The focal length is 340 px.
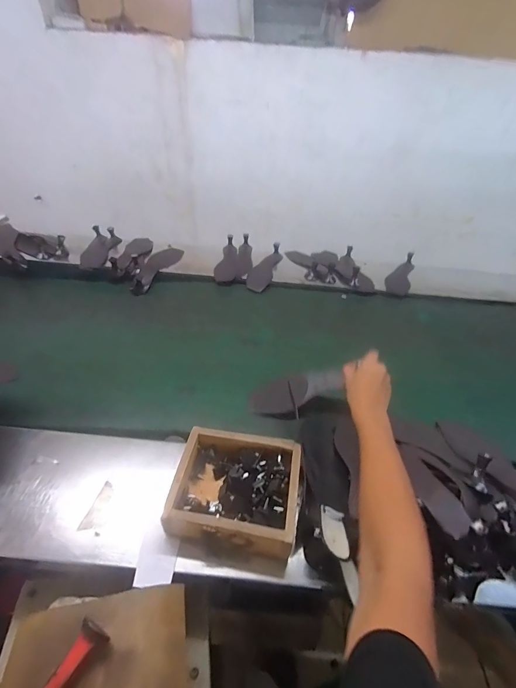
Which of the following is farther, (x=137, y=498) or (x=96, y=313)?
(x=96, y=313)

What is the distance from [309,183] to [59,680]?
75.16 inches

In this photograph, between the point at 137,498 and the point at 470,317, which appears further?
the point at 470,317

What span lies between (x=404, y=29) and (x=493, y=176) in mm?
1219

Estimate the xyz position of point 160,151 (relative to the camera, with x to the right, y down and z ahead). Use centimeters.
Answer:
(-48.1, -95.2, 166.4)

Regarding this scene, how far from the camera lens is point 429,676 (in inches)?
9.69

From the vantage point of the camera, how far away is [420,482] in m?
0.53

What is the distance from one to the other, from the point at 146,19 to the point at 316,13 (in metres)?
0.75

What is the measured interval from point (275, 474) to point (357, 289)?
0.69 metres

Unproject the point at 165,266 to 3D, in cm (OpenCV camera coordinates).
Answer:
(-28.4, -23.9, 103.8)

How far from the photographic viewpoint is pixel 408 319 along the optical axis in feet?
3.12

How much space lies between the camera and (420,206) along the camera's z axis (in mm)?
1772

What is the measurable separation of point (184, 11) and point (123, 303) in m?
1.48

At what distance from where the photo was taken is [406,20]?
2012mm

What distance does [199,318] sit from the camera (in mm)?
907

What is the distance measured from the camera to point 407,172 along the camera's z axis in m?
1.69

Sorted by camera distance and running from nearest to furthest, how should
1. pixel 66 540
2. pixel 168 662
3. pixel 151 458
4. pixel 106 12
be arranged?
pixel 168 662 < pixel 66 540 < pixel 151 458 < pixel 106 12

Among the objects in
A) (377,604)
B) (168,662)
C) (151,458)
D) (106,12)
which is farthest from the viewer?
(106,12)

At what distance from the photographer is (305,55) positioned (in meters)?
1.39

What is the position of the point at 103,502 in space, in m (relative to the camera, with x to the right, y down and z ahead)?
(-0.237, 0.243, 0.517)

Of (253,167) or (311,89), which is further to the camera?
(253,167)

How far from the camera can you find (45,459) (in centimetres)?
55.8

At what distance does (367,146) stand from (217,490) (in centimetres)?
173.2
